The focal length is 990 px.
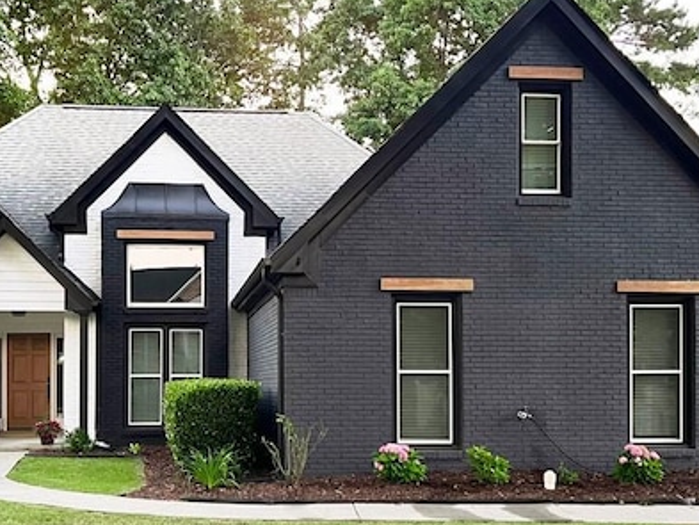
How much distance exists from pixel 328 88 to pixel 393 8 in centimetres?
421

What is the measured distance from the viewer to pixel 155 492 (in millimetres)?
12235

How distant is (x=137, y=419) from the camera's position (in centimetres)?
1836

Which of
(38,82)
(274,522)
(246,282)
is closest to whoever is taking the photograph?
(274,522)

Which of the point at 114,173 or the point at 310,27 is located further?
the point at 310,27

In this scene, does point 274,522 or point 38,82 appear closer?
point 274,522

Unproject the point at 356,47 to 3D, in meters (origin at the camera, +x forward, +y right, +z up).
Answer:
(35.89, 0.23, 7.70)

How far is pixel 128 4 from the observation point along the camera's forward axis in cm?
2878

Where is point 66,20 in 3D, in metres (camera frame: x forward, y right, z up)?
(26.33, -7.61, 6.52)

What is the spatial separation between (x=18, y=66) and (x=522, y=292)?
2353 cm

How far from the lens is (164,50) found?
1190 inches

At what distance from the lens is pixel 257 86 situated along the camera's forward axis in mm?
37203

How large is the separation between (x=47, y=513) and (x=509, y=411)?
6242 millimetres

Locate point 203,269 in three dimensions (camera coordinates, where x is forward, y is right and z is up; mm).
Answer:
(18862, -2796, -135)

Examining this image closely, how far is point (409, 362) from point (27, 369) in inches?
418

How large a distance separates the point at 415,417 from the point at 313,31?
988 inches

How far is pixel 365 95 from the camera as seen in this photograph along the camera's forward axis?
34.7m

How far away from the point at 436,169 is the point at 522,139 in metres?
1.33

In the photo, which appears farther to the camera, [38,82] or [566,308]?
[38,82]

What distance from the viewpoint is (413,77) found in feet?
111

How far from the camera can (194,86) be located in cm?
3122

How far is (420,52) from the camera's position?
33.4m

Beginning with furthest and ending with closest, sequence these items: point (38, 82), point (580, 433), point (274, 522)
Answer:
point (38, 82), point (580, 433), point (274, 522)
